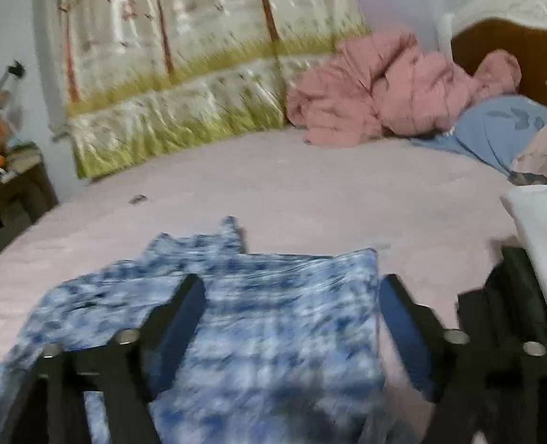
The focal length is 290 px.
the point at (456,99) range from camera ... 63.9 centimeters
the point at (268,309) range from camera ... 34.6 centimeters
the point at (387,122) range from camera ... 78.2 centimeters
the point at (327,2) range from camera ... 99.7 centimeters
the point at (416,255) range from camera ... 36.4 centimeters
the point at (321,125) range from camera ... 99.0 centimeters
